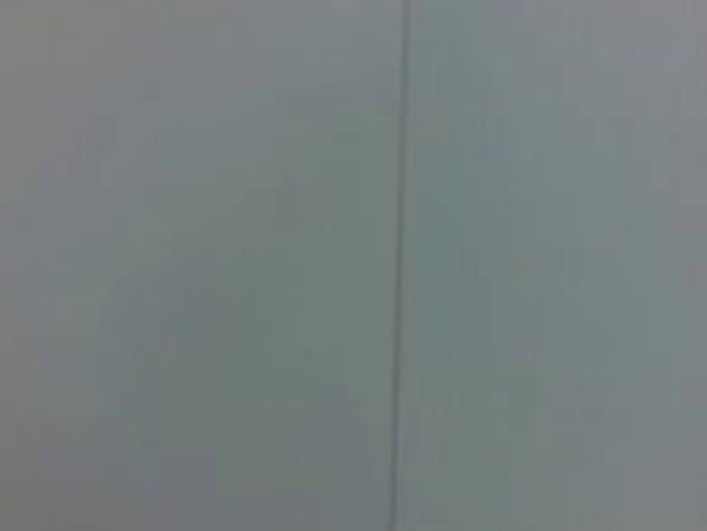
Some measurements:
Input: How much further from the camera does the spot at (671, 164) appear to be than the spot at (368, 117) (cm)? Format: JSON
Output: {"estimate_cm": 24.4}
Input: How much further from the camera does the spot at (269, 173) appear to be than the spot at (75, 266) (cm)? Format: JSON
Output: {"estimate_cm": 8.7}
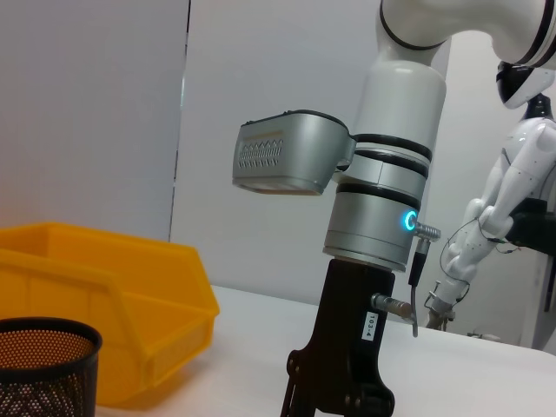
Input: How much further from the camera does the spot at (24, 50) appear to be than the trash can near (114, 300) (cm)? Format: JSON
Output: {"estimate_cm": 12.2}
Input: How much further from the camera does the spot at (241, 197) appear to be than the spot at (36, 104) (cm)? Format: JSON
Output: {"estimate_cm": 28.0}
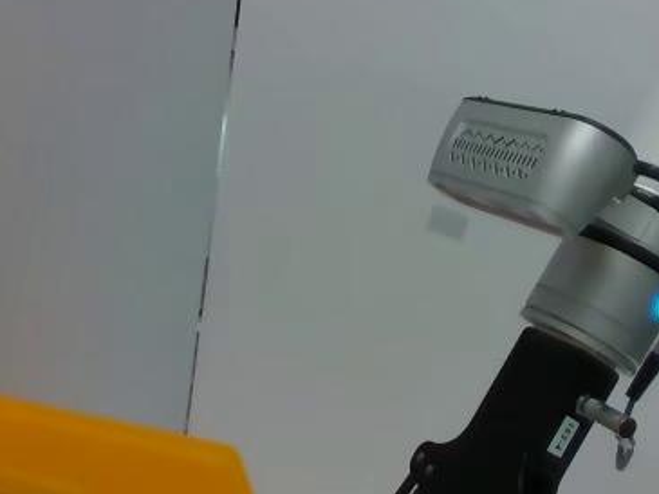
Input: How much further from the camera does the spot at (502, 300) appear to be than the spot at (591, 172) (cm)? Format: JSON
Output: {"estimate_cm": 37.0}
